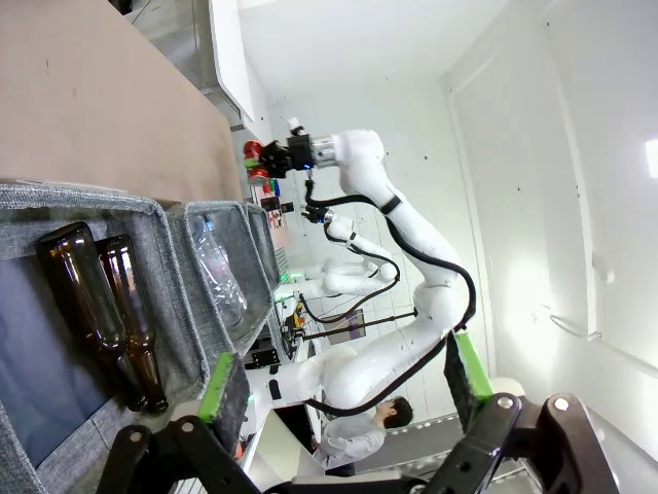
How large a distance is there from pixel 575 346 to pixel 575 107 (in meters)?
1.62

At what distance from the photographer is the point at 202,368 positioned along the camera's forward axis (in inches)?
15.58

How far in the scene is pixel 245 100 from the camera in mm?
1576

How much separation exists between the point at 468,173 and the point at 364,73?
4.654 ft

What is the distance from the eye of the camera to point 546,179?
227.1 centimetres

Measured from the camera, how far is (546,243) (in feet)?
7.96

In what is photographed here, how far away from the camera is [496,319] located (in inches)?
135.71

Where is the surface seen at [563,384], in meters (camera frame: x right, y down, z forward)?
(1.819, 1.020, 2.363)

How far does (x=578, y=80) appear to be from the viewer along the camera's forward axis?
167.9 centimetres

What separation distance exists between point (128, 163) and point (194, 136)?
1.132 ft

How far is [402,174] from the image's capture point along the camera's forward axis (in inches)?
143.66

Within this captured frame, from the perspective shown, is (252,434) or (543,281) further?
(543,281)

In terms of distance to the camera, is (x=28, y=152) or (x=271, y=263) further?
(x=271, y=263)

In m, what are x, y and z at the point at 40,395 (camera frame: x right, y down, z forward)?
(-0.227, 0.113, 0.215)

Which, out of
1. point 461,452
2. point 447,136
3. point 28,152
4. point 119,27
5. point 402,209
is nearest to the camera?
point 461,452

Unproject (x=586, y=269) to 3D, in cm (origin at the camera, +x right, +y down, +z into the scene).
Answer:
(163.3, 10.5, 197.2)

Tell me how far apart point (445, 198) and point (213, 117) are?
121.60 inches

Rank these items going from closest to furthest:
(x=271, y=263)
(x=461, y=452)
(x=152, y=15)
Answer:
(x=461, y=452) < (x=271, y=263) < (x=152, y=15)

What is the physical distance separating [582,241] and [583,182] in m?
0.38

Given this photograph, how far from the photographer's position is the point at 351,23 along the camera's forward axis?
7.840ft

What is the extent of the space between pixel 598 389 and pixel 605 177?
139.4cm

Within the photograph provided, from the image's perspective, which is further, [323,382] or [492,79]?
[492,79]

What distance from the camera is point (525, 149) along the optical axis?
243.8 cm
